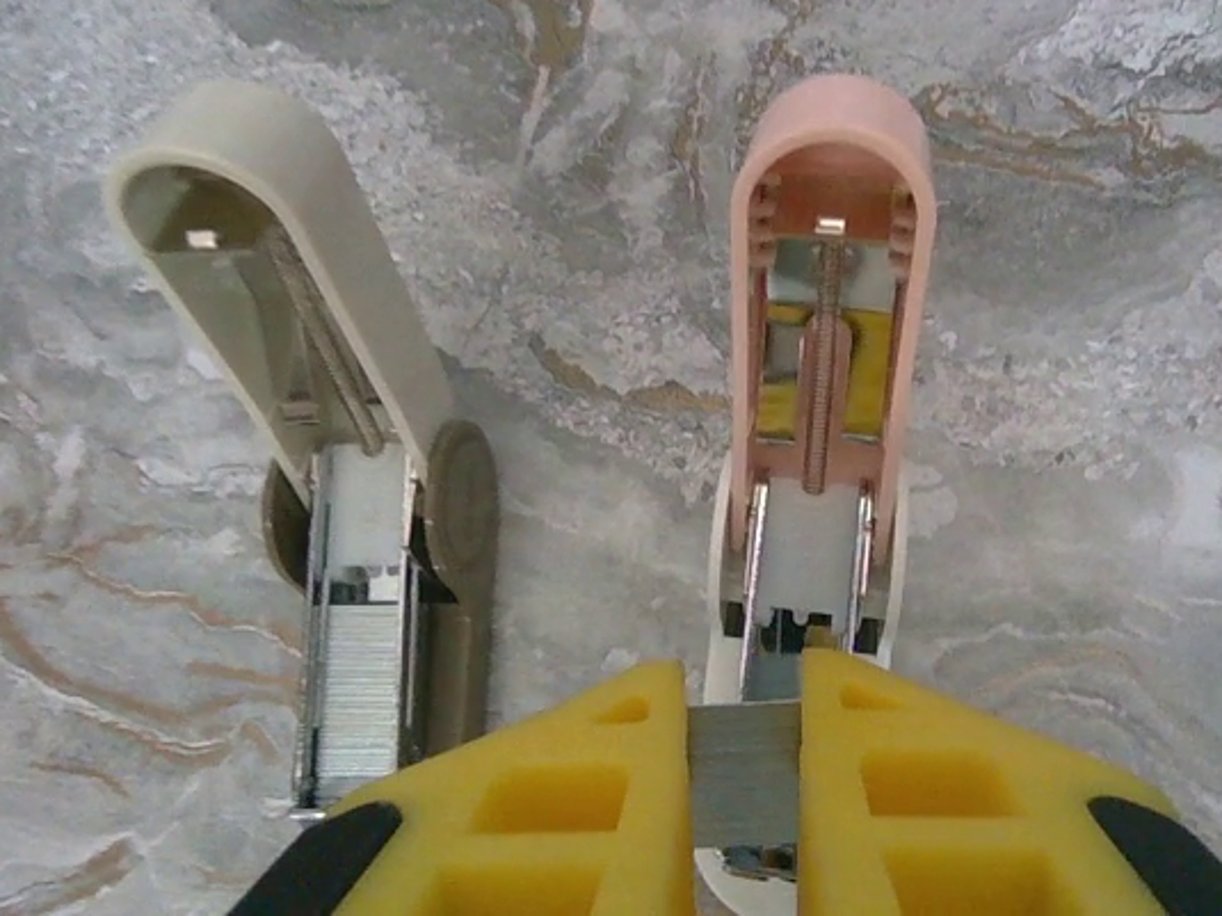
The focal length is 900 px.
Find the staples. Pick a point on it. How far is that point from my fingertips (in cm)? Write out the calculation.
Where the fingertips would meet: pixel (744, 706), depth ≈ 9.3 cm
Staples: pixel (745, 791), depth ≈ 9.4 cm
Forward = object depth - fingertip depth = 9.4 - 9.3 = 0.1 cm
Right of the fingertips ≈ 0.0 cm
Down from the fingertips ≈ 0.9 cm
Total distance = √(forward² + right² + down²) = √(0.1² + 0.0² + 0.9²) = 0.9 cm
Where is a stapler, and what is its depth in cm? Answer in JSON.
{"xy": [816, 426], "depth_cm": 11.9}
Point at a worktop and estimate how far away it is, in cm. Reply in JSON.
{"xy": [1188, 277], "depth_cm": 15.4}
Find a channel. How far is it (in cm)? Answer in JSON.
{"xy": [805, 563], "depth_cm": 12.6}
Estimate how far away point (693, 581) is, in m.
0.15
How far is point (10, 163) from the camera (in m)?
0.18
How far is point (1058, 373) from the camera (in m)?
0.15
